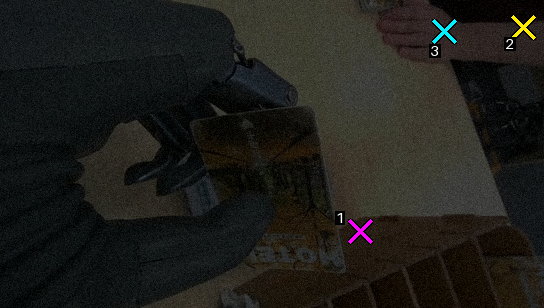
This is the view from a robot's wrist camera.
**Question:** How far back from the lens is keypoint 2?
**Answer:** 0.428 metres

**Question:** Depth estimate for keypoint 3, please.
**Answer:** 0.428 metres

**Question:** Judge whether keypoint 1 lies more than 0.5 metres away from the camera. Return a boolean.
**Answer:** False

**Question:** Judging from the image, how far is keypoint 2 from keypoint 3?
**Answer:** 0.123 metres

